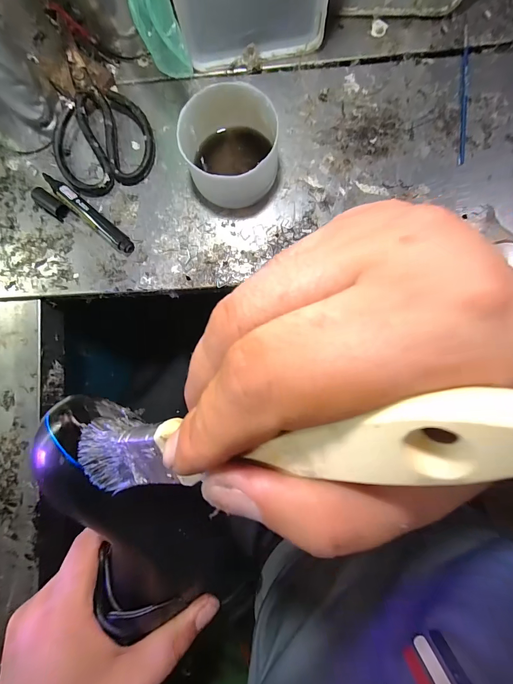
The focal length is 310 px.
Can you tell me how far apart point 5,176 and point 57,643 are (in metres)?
0.433

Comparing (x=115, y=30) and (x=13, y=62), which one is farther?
(x=115, y=30)

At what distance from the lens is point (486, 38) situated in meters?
0.343

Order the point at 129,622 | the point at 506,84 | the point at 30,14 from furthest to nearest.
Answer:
1. the point at 30,14
2. the point at 506,84
3. the point at 129,622

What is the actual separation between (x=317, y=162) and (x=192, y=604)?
40.4cm

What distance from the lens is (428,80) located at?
340 mm

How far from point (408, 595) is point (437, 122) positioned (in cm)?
45.1

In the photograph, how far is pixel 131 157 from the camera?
1.146 feet

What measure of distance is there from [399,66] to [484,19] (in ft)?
0.333

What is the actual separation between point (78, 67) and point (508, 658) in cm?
60.5

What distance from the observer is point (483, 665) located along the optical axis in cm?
18.7

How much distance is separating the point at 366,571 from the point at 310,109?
0.471 m

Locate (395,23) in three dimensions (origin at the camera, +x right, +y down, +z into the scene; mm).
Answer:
(153, -352, 348)

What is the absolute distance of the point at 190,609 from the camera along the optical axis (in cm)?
20.1

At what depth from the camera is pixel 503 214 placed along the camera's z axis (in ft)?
1.082

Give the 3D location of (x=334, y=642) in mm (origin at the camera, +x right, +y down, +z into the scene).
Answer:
(62, 237, 248)

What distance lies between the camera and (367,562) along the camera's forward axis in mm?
300

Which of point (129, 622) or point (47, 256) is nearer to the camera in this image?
point (129, 622)

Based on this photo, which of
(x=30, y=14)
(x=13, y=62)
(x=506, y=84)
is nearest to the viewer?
(x=13, y=62)

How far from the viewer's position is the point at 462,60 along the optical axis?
1.110 ft

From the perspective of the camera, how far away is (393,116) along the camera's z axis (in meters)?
0.339

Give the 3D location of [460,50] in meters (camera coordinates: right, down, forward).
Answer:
(0.220, -0.315, 0.340)
